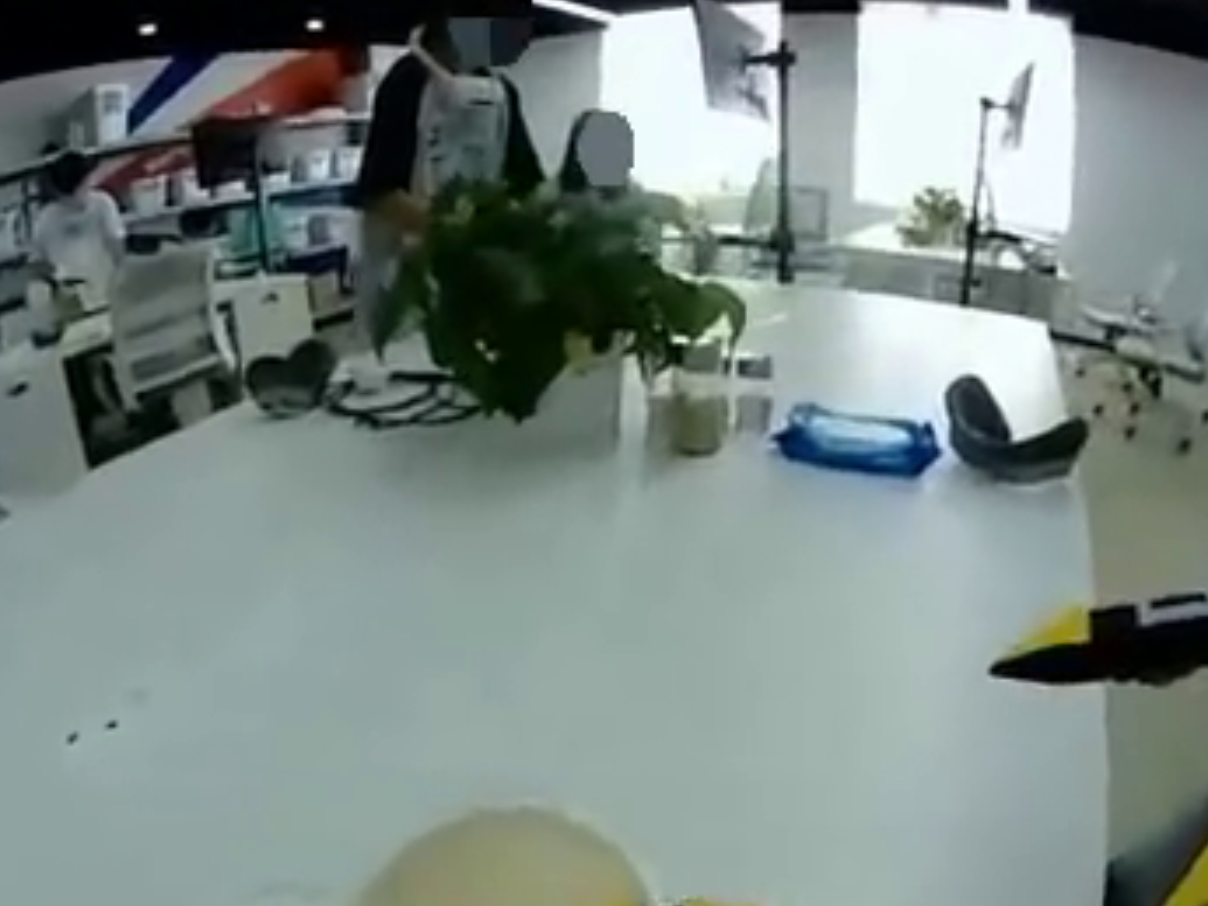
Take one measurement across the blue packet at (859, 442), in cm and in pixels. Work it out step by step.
Real span ≈ 16.7 cm
Endpoints: (783, 429), (935, 455)
Span in pixels = √((935 − 783)² + (455 − 429)²) = 154 px
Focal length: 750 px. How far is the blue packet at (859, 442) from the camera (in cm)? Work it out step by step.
Distance = focal length × real span ÷ span in pixels = 750 × 16.7 ÷ 154 = 81.3 cm
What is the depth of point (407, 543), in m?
0.639
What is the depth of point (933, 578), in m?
0.579
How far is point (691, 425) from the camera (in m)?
0.802
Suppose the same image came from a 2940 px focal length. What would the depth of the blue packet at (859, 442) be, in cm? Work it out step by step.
Distance = focal length × real span ÷ span in pixels = 2940 × 16.7 ÷ 154 = 318.8 cm
